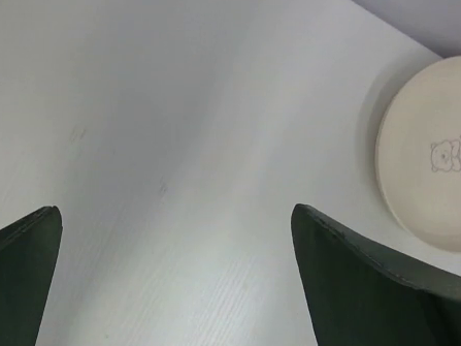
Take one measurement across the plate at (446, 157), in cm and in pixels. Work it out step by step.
Real size ≈ 18.6 cm
Edges: (436, 64), (436, 246)
Size in the image = 246 − 64 = 182 px
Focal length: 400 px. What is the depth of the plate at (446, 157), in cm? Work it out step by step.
Distance = focal length × real size / size in the image = 400 × 18.6 / 182 = 40.9 cm
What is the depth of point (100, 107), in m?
0.364
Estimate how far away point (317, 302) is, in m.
0.122
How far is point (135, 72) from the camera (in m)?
0.368
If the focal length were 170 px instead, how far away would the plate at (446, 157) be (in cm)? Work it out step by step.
Distance = focal length × real size / size in the image = 170 × 18.6 / 182 = 17.4 cm
